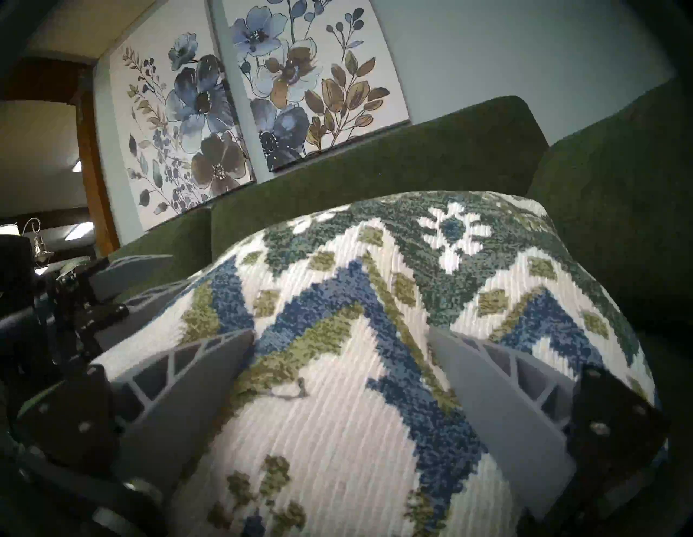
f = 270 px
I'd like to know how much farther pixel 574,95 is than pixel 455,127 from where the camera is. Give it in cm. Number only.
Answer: 16
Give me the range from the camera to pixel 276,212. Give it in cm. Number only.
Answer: 74
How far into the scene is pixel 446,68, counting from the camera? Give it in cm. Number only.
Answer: 87
